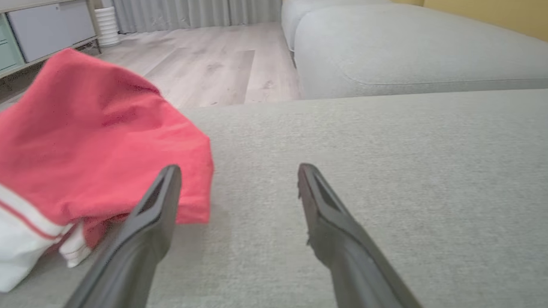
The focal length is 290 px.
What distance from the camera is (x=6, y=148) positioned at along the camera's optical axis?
0.166 m

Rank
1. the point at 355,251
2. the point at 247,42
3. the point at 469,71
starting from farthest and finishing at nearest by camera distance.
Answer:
the point at 247,42
the point at 469,71
the point at 355,251

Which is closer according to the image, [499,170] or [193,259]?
[193,259]

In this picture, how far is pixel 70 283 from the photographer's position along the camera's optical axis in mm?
183

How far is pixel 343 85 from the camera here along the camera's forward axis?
0.658m

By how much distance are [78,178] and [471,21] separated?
1130 millimetres

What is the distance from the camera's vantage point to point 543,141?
29.5 centimetres

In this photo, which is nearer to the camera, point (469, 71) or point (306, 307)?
point (306, 307)

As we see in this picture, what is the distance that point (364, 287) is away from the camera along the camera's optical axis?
0.217 ft

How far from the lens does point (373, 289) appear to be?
65 millimetres

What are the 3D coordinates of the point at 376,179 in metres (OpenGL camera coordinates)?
(0.085, -0.021, -0.256)

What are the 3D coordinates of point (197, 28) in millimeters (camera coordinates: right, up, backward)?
(-893, 1481, -3336)

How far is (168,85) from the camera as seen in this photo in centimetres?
164.2

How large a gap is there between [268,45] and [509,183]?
7.532 feet

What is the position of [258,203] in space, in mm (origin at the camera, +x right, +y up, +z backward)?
(-13, -40, -238)

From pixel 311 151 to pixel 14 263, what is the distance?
25.5cm

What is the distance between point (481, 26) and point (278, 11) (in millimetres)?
2822

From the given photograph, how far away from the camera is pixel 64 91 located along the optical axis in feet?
0.595

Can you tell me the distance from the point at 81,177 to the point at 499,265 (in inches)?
10.60

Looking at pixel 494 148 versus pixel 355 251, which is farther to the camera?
pixel 494 148

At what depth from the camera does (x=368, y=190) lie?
24.7 cm

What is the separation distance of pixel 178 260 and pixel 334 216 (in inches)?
5.92

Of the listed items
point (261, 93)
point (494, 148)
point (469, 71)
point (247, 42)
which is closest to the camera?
point (494, 148)
